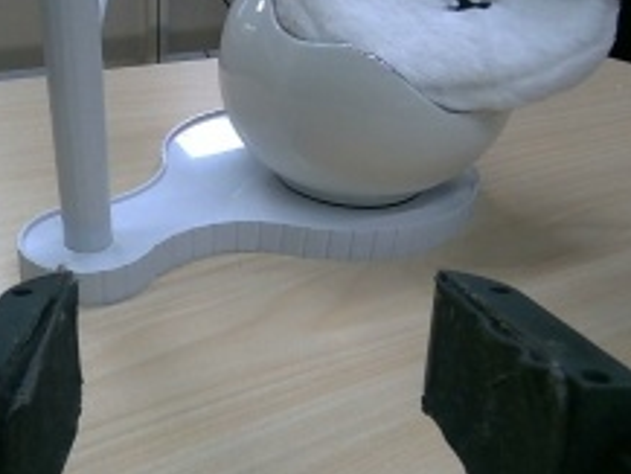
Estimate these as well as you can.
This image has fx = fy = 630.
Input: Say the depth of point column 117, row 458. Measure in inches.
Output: Approx. 6.8 inches.
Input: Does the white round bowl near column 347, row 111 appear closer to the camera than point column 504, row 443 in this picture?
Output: No.
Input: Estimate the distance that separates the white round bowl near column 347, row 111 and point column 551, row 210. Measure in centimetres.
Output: Approx. 15.6 centimetres.
